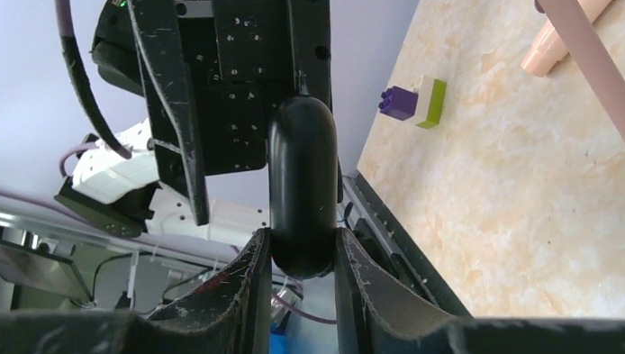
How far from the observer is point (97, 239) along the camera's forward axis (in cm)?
87.0

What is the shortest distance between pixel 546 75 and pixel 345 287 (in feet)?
1.185

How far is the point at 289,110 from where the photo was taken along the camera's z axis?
12.7 centimetres

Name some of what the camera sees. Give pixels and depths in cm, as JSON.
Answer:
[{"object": "purple-and-yellow cube", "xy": [414, 102], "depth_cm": 53.7}, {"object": "black oval charging case", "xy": [302, 179], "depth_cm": 12.7}]

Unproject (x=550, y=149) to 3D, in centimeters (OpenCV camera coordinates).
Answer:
(20.9, -2.4, 33.6)

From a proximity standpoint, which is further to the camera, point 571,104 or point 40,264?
point 40,264

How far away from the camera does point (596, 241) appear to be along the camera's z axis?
0.895 ft

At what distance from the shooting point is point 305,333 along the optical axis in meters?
0.841

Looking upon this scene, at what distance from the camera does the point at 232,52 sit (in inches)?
8.27

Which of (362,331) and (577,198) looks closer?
(362,331)

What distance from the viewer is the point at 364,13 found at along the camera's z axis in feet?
2.614

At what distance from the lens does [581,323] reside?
0.109ft

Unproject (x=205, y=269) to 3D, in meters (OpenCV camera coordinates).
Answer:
(-0.249, 0.217, 0.910)

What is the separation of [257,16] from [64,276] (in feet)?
2.763

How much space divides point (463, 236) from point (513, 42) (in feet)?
0.730

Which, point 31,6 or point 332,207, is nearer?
point 332,207

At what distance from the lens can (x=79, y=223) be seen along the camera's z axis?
861 millimetres

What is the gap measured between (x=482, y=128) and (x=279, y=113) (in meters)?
0.377
